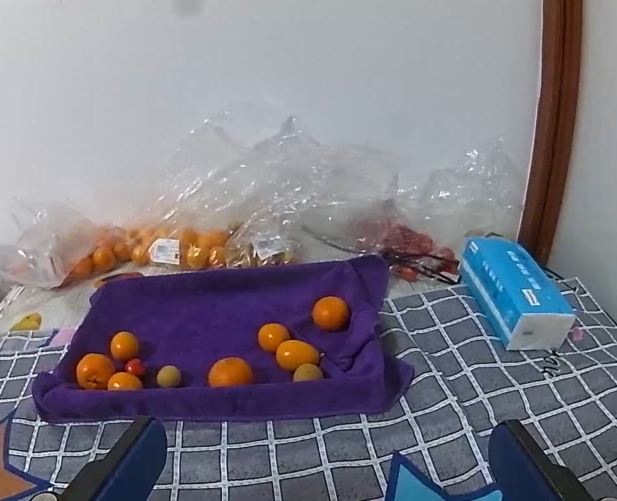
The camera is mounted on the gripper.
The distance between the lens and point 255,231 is 0.56m.
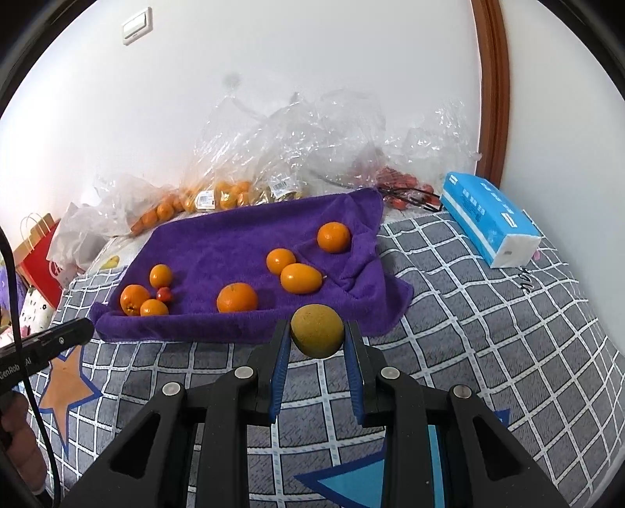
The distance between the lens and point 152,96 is 0.34m.
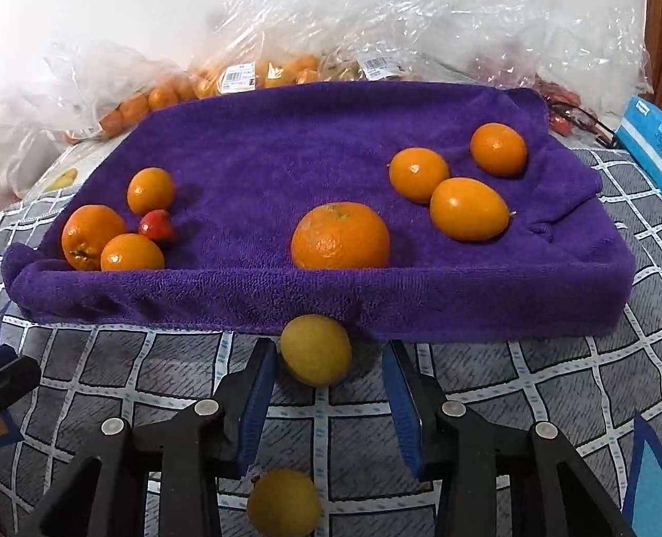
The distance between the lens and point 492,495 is 0.05m.
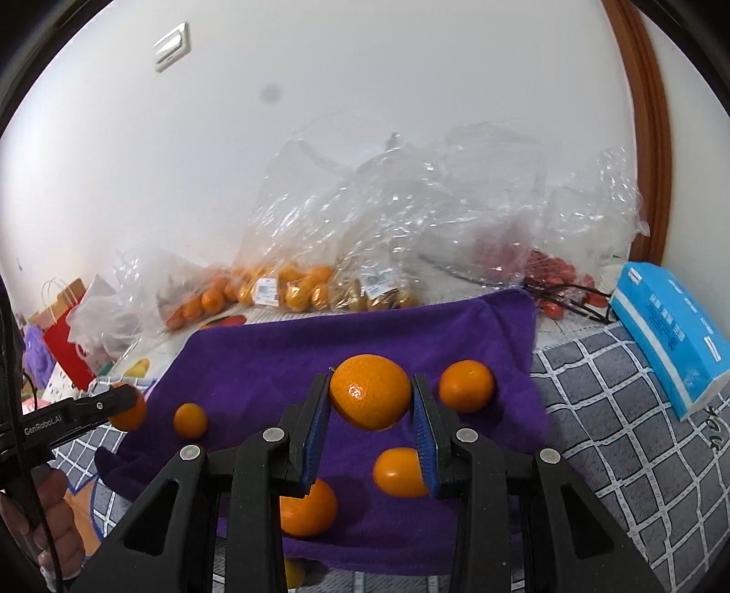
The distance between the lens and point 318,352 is 0.27m.
